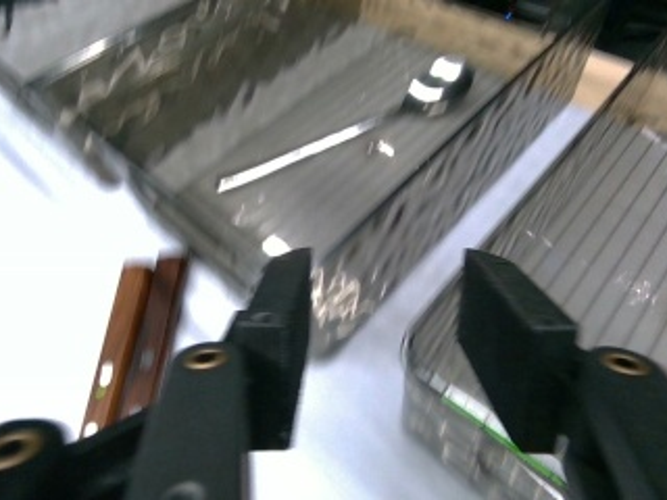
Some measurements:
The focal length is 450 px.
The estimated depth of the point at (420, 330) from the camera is 14 cm.
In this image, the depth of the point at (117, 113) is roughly 27 cm.
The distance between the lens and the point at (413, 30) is 36 cm.
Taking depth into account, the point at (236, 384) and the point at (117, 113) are 25 cm apart.
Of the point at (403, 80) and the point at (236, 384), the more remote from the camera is the point at (403, 80).
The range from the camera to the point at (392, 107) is 31 cm.
